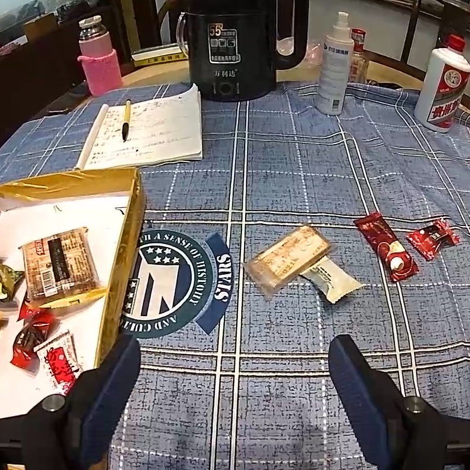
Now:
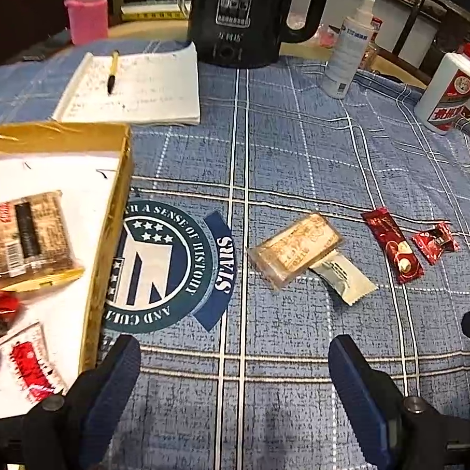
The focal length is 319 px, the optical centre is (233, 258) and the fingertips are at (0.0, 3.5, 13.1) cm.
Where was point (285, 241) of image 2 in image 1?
[276, 253]
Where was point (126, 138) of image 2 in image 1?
[135, 179]
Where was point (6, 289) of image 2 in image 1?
[42, 307]
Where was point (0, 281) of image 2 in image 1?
[37, 300]
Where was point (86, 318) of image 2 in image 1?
[101, 328]
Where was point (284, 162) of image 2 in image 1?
[279, 183]
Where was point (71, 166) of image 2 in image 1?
[94, 206]
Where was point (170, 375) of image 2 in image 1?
[175, 371]
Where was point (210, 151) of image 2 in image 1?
[211, 181]
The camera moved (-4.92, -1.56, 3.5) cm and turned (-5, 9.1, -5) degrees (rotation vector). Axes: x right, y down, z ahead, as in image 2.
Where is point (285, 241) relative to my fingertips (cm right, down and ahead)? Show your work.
In image 1: (276, 253)
Lens distortion: small
Corrected for the turn = (276, 253) rotated by (5, -9.1, 5) degrees = (227, 227)
Shift in x = 227 − 285 = -58 px
Pixels from centre = 227 − 233 = -6 px
Depth = (focal length × move right − pixels from centre × move ahead) ÷ shift = (319 × (-4.92) − (-6) × 3.5) ÷ (-58) = (-1569.48 − (-21)) ÷ (-58) = -1548.48 ÷ (-58) = 26.7 cm
Right of the camera = (x − centre x) × depth ÷ focal length = (285 − 233) × 26.7 ÷ 319 = 4.4 cm
Down from the camera = (y − centre y) × depth ÷ focal length = (241 − 258) × 26.7 ÷ 319 = -1.4 cm
From the fingertips = (right, down, depth) − fingertips = (4.4, -1.4, 26.7) − (0.0, 3.5, 13.1) = (4.4, -4.9, 13.6) cm
Between the fingers? no
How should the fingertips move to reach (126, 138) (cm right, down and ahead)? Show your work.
In image 1: (135, 179)
Lens distortion: too large to triangulate
Estimated depth ≈ 25.3 cm
Right of the camera ≈ -9.3 cm
Down from the camera ≈ -10.4 cm
From the fingertips = (right, down, depth) − fingertips = (-9.3, -10.4, 25.3) − (0.0, 3.5, 13.1) = (-9.3, -13.9, 12.2) cm
Between the fingers? no
